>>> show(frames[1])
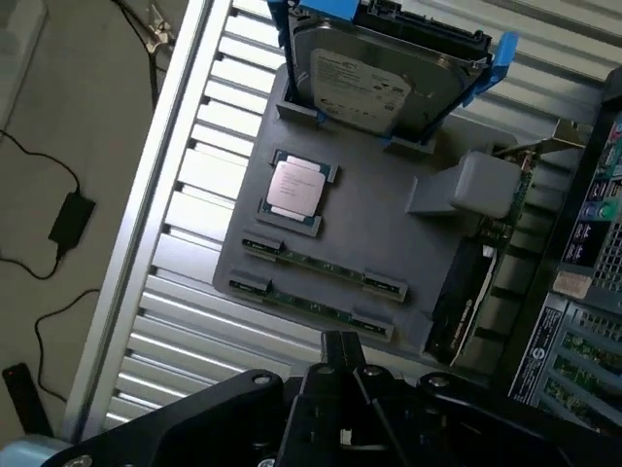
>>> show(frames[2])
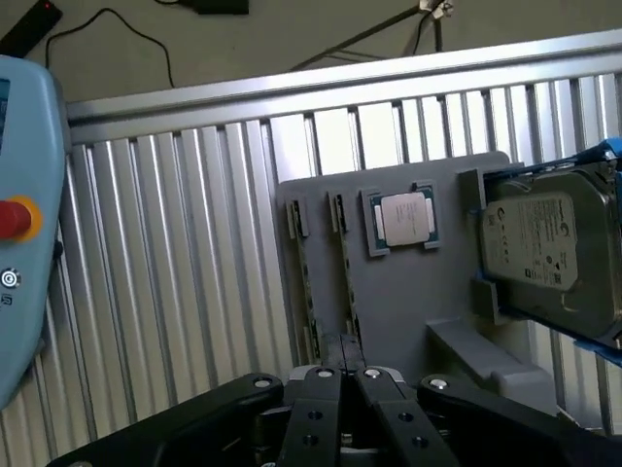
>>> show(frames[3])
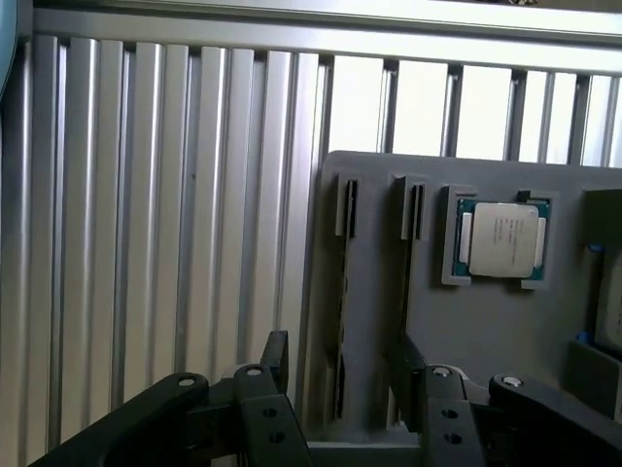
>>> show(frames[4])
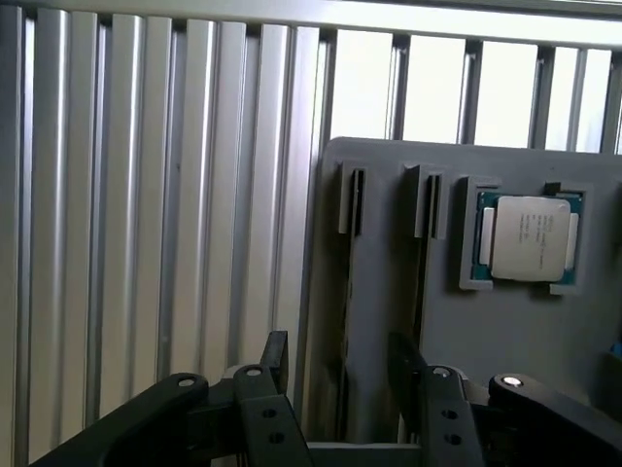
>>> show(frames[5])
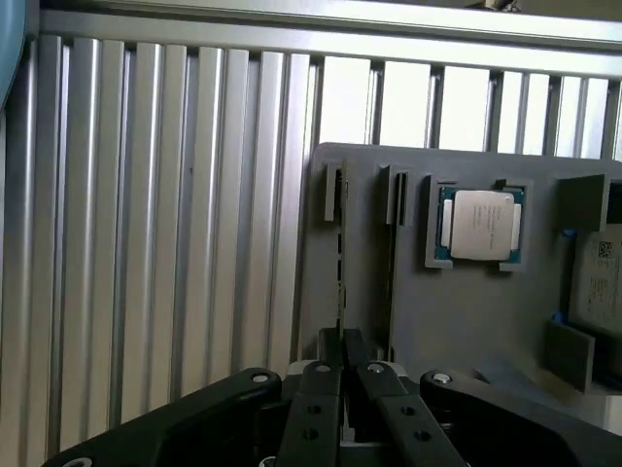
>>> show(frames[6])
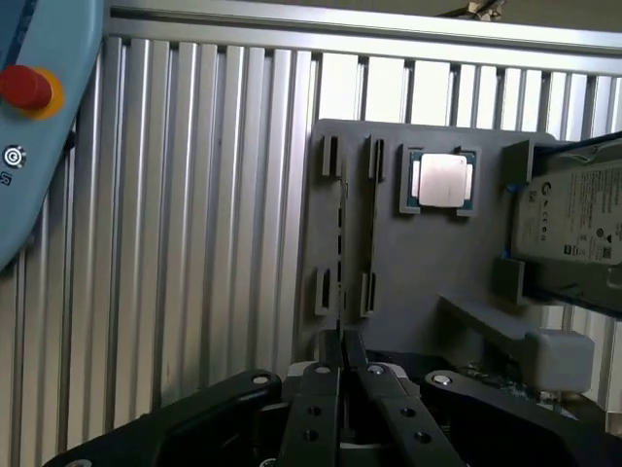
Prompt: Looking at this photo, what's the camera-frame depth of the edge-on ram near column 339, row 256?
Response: 0.322 metres

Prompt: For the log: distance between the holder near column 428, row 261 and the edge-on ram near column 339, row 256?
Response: 0.076 metres

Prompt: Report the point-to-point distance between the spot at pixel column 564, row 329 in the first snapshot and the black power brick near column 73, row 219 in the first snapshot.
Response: 1.345 metres

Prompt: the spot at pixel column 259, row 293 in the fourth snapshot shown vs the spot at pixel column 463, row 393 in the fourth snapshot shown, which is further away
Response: the spot at pixel column 259, row 293 in the fourth snapshot shown

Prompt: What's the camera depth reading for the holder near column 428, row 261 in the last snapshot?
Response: 0.325 metres

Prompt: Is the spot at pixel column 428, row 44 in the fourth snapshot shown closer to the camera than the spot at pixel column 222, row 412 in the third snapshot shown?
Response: no

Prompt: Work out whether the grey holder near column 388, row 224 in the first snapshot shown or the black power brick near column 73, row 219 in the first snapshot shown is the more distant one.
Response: the black power brick

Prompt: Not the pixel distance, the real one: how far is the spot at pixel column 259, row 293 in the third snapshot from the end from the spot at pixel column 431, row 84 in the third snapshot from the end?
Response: 0.149 metres

